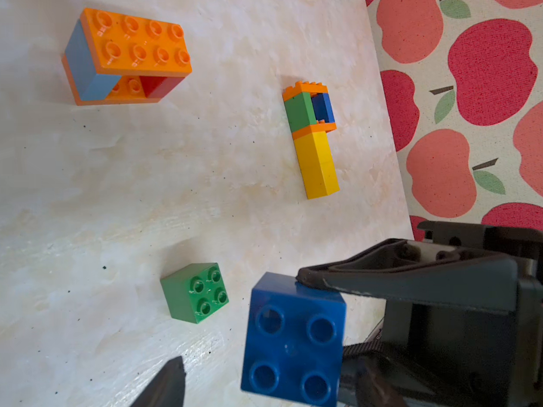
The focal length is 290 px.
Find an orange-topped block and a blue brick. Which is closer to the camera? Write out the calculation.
Orange-topped block: pixel (126, 54), depth ~ 17.8 cm
Blue brick: pixel (294, 342), depth ~ 9.2 cm
Depths: 9.2 < 17.8
Answer: blue brick
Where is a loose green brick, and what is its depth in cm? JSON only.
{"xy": [196, 292], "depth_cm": 20.7}
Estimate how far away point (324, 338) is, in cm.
9.1
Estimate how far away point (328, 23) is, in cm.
50.0
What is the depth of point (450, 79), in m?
0.618
